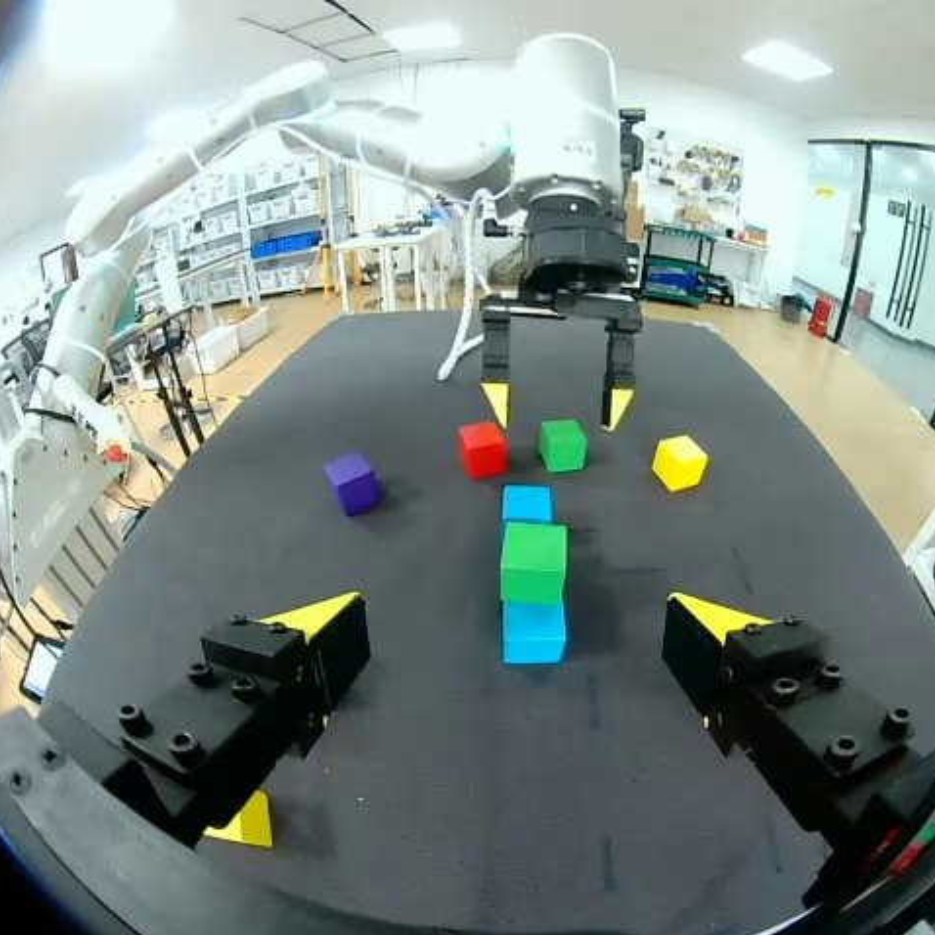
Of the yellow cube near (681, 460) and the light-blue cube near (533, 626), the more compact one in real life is the light-blue cube.
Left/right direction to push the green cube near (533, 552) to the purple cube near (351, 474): left.
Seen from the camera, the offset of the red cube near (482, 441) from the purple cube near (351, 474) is 90 mm to the right, 24 mm up and 41 mm forward.
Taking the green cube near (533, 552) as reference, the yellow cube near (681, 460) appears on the right side in the photo.
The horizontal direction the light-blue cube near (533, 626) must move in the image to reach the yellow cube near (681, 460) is right.
